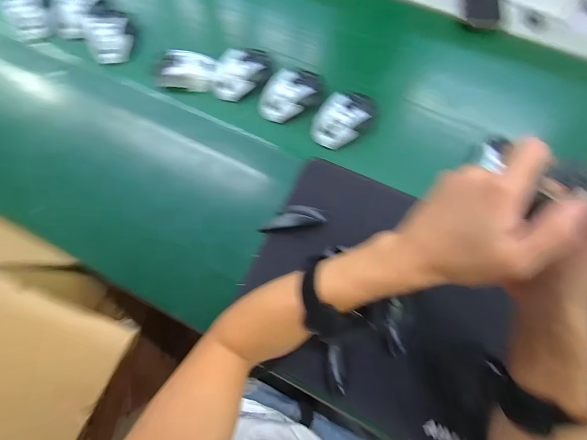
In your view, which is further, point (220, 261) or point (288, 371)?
point (220, 261)

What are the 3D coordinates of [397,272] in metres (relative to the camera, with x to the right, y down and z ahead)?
(0.083, 0.041, 0.214)

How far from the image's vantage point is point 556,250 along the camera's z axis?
0.172 metres

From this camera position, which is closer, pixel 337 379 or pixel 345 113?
pixel 337 379

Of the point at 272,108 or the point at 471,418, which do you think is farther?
the point at 272,108

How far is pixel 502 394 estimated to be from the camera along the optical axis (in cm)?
26.3

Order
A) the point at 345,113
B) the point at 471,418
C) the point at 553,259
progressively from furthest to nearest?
the point at 345,113 → the point at 471,418 → the point at 553,259

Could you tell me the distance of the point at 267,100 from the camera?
44.7cm

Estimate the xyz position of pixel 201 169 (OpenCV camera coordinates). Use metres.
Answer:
(-0.154, -0.084, 0.448)

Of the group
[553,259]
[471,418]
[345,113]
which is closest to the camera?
[553,259]

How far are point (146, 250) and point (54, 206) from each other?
0.556 ft

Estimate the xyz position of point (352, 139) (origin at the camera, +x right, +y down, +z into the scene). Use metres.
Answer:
(0.093, -0.128, 0.428)

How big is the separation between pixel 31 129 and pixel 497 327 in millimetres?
770

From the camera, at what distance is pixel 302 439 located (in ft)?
1.242

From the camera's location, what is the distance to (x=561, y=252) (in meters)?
0.174

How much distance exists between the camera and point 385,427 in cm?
33.3

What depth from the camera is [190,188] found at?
44.2 centimetres

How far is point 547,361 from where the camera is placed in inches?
8.79

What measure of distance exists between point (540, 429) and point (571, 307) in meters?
0.124

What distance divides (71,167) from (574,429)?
0.719 meters

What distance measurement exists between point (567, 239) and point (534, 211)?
0.024 m

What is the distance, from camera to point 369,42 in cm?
76.1

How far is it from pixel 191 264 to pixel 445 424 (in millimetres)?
409
